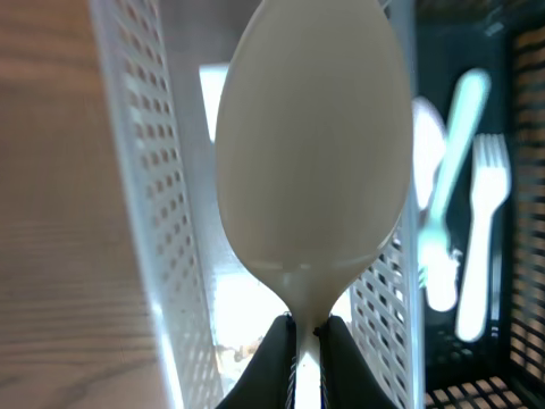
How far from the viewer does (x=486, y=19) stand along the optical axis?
23.2 centimetres

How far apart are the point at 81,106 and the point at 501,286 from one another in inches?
12.59

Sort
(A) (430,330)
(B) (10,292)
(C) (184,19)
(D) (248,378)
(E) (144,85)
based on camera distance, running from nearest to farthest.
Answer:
(D) (248,378) < (E) (144,85) < (C) (184,19) < (B) (10,292) < (A) (430,330)

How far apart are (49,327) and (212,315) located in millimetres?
106

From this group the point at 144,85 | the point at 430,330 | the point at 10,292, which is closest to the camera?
the point at 144,85

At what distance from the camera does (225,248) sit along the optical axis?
25.4 cm

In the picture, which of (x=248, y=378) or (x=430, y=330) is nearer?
(x=248, y=378)

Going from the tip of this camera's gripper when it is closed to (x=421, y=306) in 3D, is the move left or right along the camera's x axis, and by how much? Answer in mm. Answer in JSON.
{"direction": "right", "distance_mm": 107}

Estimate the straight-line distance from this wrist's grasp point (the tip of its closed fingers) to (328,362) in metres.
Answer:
0.029

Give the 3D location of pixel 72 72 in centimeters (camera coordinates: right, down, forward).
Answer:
(-11.8, -7.8, 22.8)

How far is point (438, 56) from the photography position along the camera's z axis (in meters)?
0.236

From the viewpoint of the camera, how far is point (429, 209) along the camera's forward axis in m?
0.255

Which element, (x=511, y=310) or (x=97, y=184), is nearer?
(x=97, y=184)

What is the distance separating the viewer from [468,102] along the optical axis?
23.9cm

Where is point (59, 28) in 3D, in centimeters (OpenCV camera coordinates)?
(-12.3, -10.2, 22.3)

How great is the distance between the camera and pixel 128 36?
17.3 centimetres

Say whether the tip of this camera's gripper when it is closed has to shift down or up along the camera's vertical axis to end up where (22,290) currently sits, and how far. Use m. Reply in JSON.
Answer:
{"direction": "down", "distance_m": 0.021}

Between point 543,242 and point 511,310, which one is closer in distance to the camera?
point 543,242

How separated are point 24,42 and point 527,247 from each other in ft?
1.137

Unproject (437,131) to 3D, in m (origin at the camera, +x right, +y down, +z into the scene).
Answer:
(0.114, -0.050, 0.244)

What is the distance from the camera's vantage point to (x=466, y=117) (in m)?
0.241

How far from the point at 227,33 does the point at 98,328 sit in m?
0.211

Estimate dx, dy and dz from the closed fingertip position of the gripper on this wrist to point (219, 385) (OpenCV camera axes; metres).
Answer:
(-0.045, 0.098, 0.177)

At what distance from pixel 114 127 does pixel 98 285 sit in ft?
0.341

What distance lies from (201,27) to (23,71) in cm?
10.6

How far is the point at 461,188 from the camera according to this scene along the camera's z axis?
255 mm

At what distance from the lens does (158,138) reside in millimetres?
200
